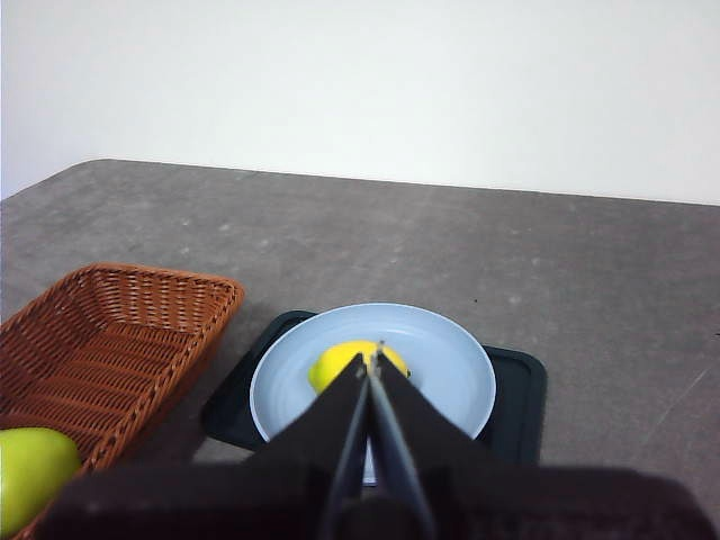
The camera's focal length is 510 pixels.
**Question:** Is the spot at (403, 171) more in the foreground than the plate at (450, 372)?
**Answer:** no

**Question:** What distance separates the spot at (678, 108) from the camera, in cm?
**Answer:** about 64.0 cm

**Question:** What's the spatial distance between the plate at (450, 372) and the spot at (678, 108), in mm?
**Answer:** about 477 mm

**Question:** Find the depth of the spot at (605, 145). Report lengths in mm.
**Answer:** about 690 mm

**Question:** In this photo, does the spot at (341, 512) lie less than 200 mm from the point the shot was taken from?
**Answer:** yes

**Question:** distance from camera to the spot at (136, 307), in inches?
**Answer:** about 20.4 in

